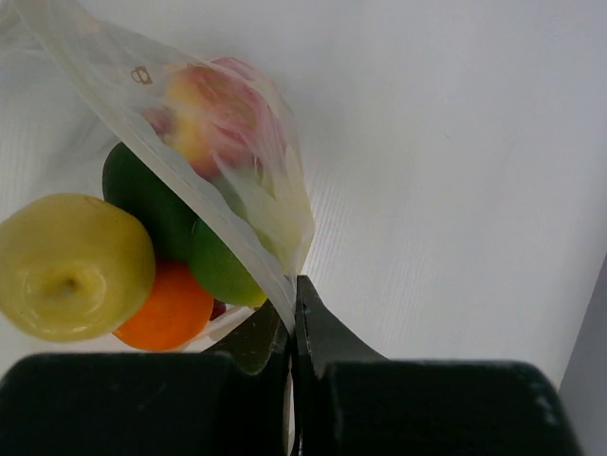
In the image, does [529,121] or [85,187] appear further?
[529,121]

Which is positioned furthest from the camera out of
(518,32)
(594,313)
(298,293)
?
(594,313)

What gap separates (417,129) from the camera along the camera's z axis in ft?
1.19

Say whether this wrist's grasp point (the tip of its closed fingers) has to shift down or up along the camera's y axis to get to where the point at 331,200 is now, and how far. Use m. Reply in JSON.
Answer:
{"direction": "up", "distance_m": 0.049}

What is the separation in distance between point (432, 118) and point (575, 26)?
0.19 metres

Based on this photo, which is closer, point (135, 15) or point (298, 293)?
point (298, 293)

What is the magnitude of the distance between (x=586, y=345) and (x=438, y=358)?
215mm

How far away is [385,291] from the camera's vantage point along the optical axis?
384mm

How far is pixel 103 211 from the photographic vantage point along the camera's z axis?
0.600ft

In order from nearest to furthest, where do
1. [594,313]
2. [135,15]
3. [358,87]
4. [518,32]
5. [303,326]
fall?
[303,326] < [135,15] < [358,87] < [518,32] < [594,313]

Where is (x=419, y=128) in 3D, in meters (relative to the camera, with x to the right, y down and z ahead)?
(0.114, -0.100, 0.362)

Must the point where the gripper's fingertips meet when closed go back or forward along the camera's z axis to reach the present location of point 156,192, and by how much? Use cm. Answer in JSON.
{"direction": "forward", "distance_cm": 6.4}

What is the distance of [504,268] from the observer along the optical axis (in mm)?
414

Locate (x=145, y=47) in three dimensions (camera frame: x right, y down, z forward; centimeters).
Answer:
(-12.6, -14.6, 29.5)

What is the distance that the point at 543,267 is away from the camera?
427mm

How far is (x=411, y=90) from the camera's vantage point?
354 millimetres

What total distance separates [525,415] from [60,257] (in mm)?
178

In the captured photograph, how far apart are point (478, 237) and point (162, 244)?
32.8 centimetres

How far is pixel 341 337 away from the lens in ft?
0.29

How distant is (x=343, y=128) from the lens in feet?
1.13

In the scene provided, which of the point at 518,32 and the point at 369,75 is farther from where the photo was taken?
the point at 518,32

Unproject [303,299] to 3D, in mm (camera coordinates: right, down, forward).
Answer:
(0, 21, 116)

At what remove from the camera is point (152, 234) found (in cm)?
21.2

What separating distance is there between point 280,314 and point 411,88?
316mm

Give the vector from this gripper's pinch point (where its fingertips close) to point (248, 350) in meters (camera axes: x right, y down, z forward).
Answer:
(-0.008, 0.005, -0.071)

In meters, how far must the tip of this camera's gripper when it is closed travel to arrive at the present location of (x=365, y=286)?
0.24

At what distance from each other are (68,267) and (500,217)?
1.308 feet
